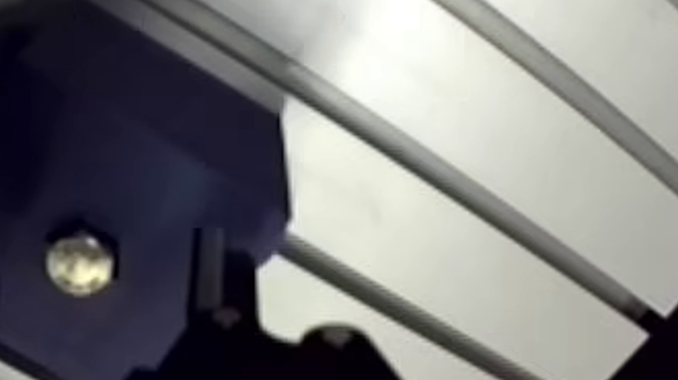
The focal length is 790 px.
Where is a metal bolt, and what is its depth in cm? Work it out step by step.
Position in the image: (77, 253)
Edge pixels: (57, 241), (102, 286)
Apparent span = √((102 − 57)² + (286 − 241)²) = 64 px
Real span ≈ 1.5 cm
Distance = focal length × real span / apparent span = 790 × 1.5 / 64 = 18.5 cm
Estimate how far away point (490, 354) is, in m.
0.30
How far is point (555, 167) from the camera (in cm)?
25.5
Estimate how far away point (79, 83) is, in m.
0.18
